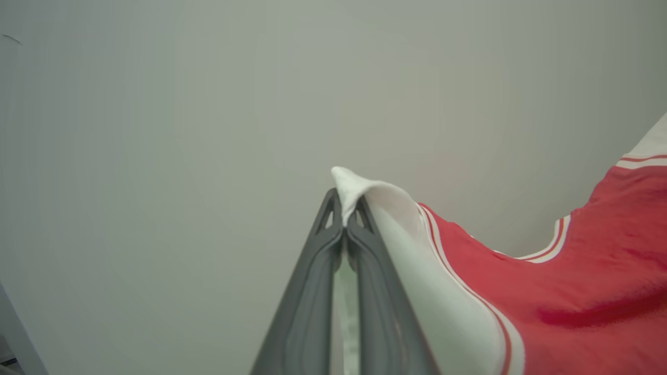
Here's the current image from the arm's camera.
1. What is the direct line distance between the plain pale wall near (156, 130) and the spot at (119, 129)? A rough figure will do.
5 centimetres
2. What is the direct line distance between the spot at (292, 40) and the spot at (96, 110)? A rough figure will do.
27 centimetres
3. Tell me the distance between the spot at (177, 164) and the spot at (181, 229). A rough figure will do.
9 centimetres
4. If I'm looking through this camera, how far away is the plain pale wall near (156, 130)? A rough figure will do.
34 centimetres
5. In this picture, how far from the camera is the spot at (119, 129)? A rough figure will do.
33 centimetres
6. How far away does the spot at (96, 110) sit from the point where this was shot? A rough figure will do.
32 centimetres
7. Where along the depth axis is the spot at (177, 164), counting from the camera? A rough figure will do.
35 centimetres
